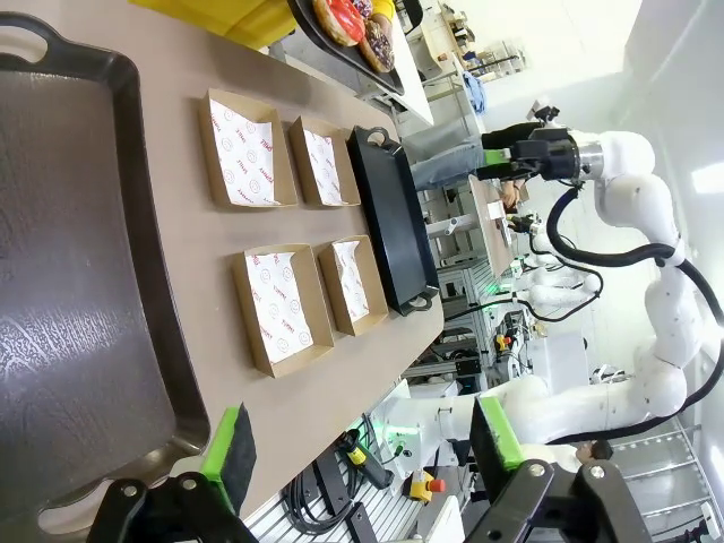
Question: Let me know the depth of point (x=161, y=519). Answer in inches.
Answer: Roughly 3 in.

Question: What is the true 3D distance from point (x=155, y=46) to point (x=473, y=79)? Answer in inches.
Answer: Roughly 138 in.

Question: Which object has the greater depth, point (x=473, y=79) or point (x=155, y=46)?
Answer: Point (x=473, y=79).

